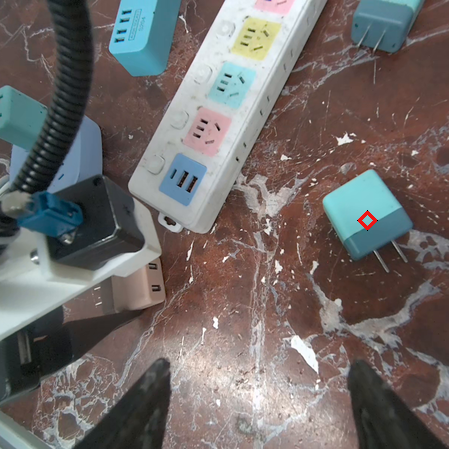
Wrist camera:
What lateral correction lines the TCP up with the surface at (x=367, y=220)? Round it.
8 cm to the right
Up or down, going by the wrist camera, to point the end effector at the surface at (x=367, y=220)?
up
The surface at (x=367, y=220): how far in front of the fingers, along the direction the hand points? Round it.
9 cm
